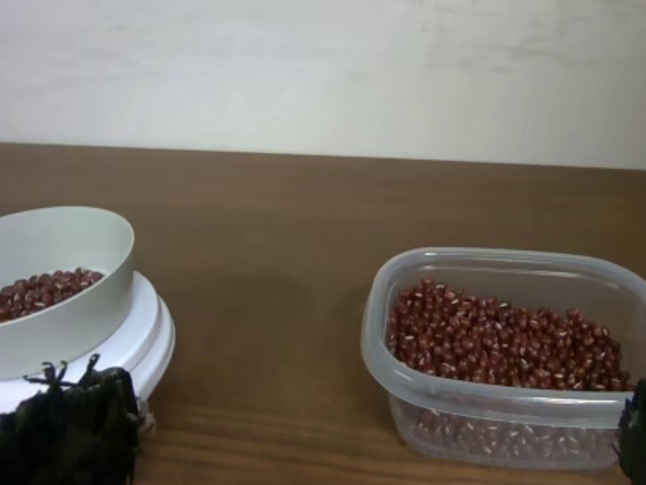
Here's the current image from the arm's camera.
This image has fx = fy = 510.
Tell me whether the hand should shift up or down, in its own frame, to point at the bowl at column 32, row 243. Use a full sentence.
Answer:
To aim directly at the bowl at column 32, row 243, the end effector must shift, in its own frame, down.
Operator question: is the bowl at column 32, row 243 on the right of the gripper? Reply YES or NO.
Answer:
NO
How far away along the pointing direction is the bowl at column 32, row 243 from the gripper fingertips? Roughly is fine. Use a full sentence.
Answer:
Along where the gripper points, the separation between its tips and the bowl at column 32, row 243 is 22 cm.
